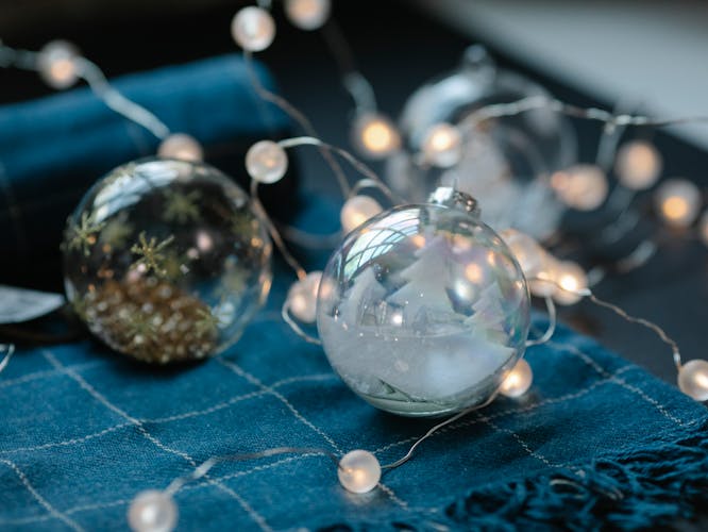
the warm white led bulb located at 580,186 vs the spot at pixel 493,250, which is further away warm white led bulb located at 580,186
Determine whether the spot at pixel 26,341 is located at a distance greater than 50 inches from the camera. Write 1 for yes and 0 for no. 0
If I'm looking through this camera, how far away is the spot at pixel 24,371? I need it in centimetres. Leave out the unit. 68.3
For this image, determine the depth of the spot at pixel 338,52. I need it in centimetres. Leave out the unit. 109.2
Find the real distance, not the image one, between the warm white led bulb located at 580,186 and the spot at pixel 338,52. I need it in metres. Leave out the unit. 0.321
